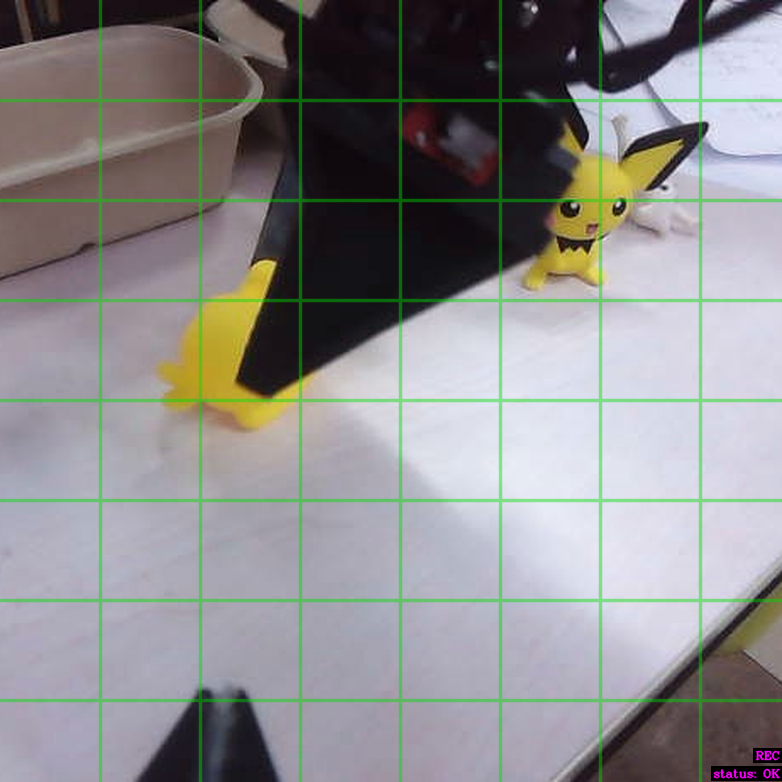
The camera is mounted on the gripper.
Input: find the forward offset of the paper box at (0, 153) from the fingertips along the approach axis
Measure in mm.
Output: 297 mm
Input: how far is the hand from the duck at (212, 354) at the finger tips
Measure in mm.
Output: 146 mm
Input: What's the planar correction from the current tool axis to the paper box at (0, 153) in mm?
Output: left: 129 mm, up: 11 mm
